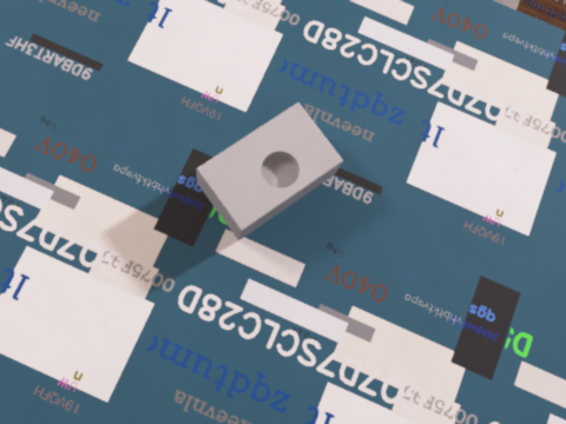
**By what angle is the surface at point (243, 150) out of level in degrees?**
About 0 degrees.

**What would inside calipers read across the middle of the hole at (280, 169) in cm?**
About 2 centimetres.

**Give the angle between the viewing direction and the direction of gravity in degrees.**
About 15 degrees.

